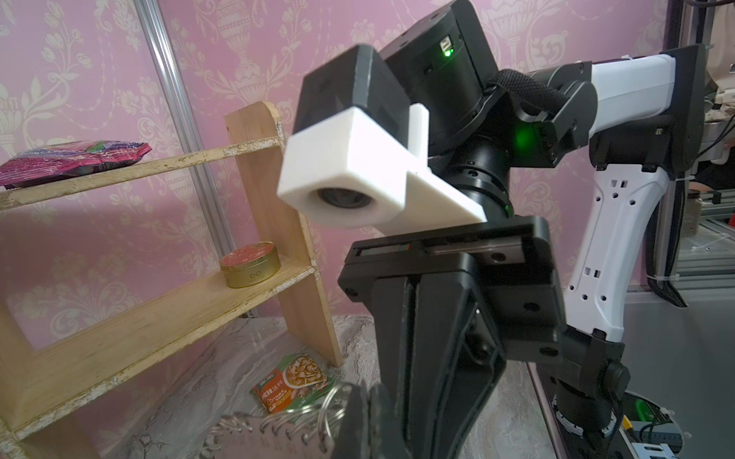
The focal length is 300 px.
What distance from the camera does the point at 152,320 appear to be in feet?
1.528

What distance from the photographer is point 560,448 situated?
39.1 cm

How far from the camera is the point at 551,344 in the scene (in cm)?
13.2

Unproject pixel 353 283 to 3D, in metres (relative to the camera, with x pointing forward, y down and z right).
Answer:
(0.155, 0.026, -0.007)

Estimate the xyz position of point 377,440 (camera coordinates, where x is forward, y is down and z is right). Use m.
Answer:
(0.070, 0.046, 0.002)

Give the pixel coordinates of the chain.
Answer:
(298, 422)

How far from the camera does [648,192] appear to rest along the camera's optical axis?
33.5 cm

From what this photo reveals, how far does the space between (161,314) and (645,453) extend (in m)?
0.689

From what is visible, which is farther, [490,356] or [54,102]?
[54,102]

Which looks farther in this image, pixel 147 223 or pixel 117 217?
pixel 147 223

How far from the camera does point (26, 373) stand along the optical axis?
0.395 meters

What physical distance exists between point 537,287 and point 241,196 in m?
0.793

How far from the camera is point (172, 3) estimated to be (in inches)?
26.50

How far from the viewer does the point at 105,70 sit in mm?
593

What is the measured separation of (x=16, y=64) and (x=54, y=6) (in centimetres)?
13.0

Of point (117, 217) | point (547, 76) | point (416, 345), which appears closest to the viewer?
point (416, 345)

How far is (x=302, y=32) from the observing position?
632mm

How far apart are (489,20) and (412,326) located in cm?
61.9
